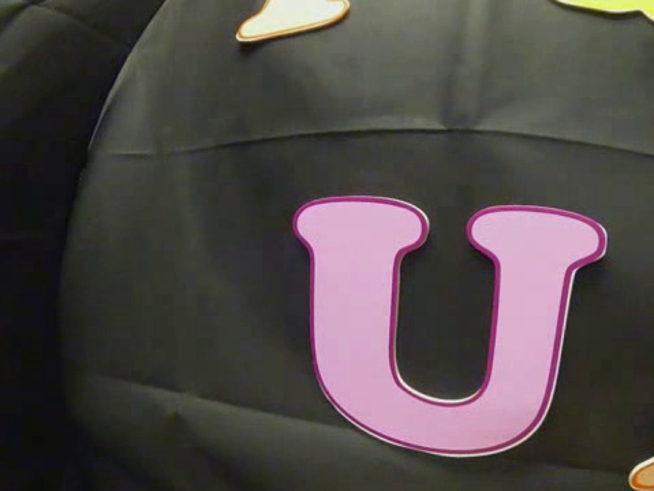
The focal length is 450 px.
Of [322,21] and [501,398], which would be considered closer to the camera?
[501,398]

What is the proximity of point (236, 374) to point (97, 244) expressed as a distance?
33.0cm

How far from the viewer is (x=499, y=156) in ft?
1.21

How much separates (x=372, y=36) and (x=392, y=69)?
2.70 inches

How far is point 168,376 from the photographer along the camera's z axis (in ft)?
1.80

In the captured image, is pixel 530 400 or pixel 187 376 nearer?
pixel 530 400

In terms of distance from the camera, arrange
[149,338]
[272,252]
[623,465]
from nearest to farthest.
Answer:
[623,465] < [272,252] < [149,338]

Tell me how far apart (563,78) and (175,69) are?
54.8 centimetres

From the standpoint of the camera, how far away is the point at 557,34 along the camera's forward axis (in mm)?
360

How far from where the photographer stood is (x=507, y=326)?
356 mm

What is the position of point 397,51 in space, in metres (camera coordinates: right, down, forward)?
(0.059, -0.248, 0.435)

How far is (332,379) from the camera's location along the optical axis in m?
0.45

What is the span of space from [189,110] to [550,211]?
0.50 m

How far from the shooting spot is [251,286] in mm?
504

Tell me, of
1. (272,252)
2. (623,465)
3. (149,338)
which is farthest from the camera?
(149,338)

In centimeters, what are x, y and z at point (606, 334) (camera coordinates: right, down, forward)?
(24.2, 8.2, 31.0)

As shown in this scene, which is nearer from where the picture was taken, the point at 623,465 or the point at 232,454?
the point at 623,465

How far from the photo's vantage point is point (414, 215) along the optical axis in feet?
1.32

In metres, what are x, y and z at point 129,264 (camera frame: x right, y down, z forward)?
(-0.292, 0.015, 0.585)

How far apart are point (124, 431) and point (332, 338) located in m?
0.41

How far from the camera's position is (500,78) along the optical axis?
14.95 inches

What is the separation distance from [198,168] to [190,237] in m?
0.10

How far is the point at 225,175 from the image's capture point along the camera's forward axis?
0.53m
